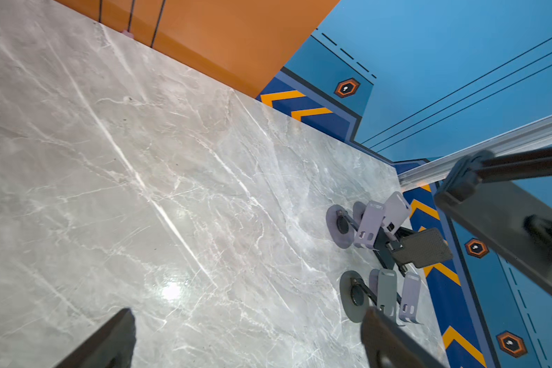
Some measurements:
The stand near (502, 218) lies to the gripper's right.
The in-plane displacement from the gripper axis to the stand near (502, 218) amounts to 20.9 cm to the right and 2.0 cm down.
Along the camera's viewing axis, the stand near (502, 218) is 19.3 cm out.
